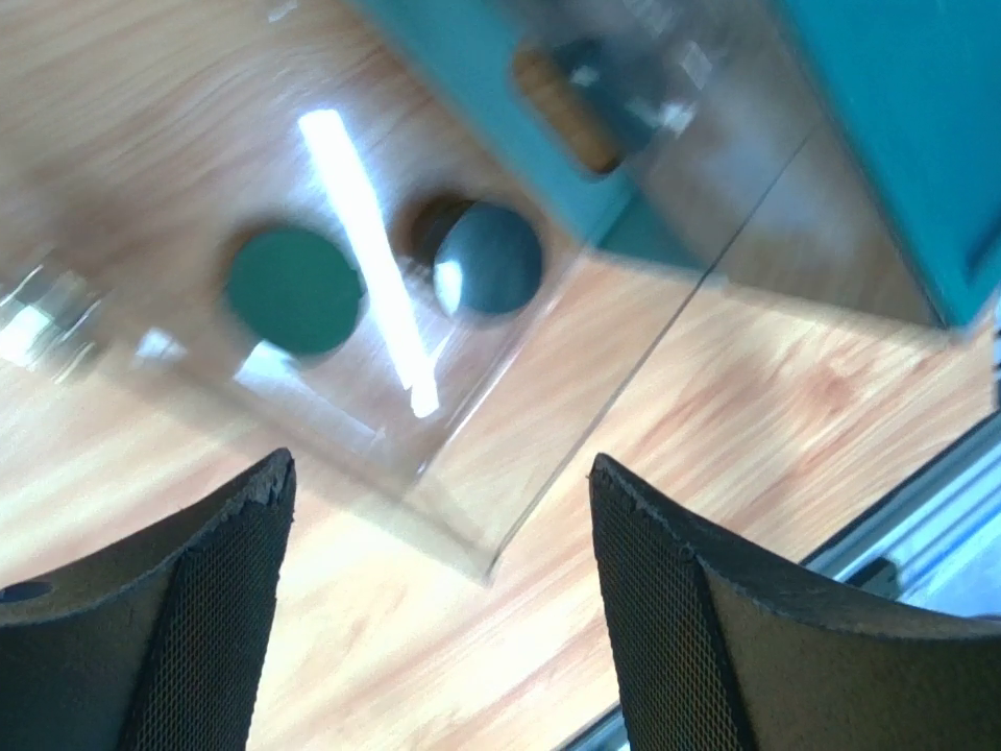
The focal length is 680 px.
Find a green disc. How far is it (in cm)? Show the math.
Position in the image: (293, 283)
Edge pixels: (234, 259), (358, 321)
Size in the image = sqrt((358 - 234)^2 + (321 - 259)^2) = 139 px
Physical size: about 5.0 cm
Distance from the camera = focal length * physical size / size in the image = 680 * 5.0 / 139 = 24.5 cm
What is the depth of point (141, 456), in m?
0.249
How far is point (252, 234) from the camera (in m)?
0.243
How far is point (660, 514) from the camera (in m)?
0.107
